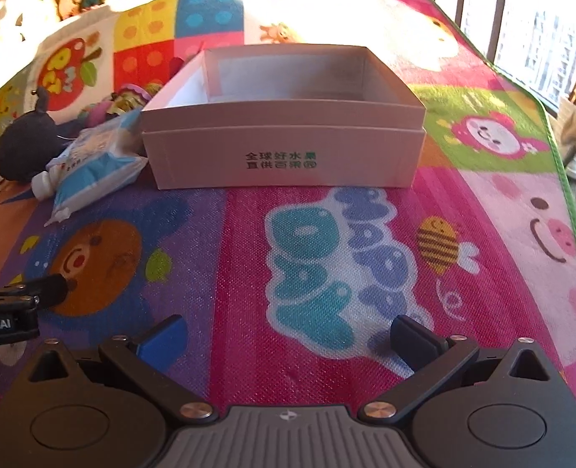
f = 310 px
The point at (x=83, y=355) lies at roughly 2.9 in from the camera.
The distance of the point at (x=255, y=402) from the point at (x=350, y=264) is about 3.8 in.
The vector from the point at (x=529, y=79) to the point at (x=83, y=355) has a length of 118.1 in.
The point at (x=350, y=264) sits 7.1 in from the camera.
The distance from the camera to the point at (x=255, y=402) is 5.0 in.
Along the optical axis, the point at (x=529, y=79) is offset behind the point at (x=177, y=168) by 60.8 in.
The point at (x=469, y=296) sits 6.4 in from the camera.
